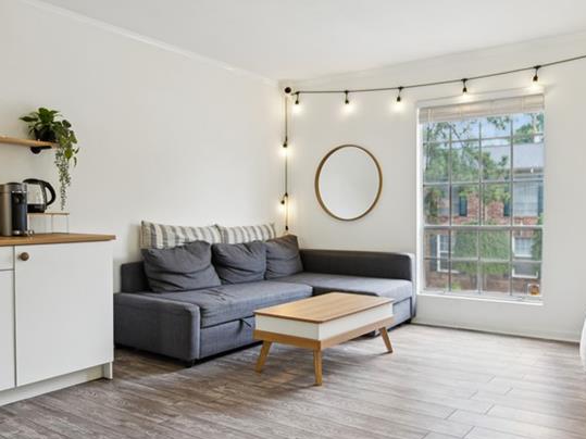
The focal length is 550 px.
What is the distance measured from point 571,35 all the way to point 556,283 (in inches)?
84.6

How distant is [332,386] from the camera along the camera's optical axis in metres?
3.50

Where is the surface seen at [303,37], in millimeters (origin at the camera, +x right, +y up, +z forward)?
(94, 1576, 4777)

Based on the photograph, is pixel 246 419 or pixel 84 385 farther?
pixel 84 385

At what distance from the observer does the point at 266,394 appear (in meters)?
3.35

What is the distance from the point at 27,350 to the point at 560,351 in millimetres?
3917

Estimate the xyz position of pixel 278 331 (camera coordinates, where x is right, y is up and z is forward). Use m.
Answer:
(-0.10, -0.78, 3.76)

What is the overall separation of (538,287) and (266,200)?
2.98 meters

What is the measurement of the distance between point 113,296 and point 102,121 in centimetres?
142

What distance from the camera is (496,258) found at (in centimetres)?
523

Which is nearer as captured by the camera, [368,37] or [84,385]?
[84,385]

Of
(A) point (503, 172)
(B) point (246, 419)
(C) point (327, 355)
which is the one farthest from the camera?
(A) point (503, 172)

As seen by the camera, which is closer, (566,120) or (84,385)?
(84,385)

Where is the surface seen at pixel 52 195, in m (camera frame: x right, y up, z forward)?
(-1.73, 0.17, 3.96)

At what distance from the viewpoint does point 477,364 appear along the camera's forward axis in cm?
399

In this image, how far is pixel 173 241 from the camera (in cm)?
487

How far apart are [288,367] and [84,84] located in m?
2.71

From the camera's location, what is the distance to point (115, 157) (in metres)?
4.57

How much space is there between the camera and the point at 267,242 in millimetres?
5673

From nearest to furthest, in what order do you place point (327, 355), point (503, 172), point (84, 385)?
point (84, 385) → point (327, 355) → point (503, 172)

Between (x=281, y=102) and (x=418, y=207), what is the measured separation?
2.08 m

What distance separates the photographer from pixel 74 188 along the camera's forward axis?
4.24 m

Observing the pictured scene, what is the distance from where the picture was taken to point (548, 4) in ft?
13.3
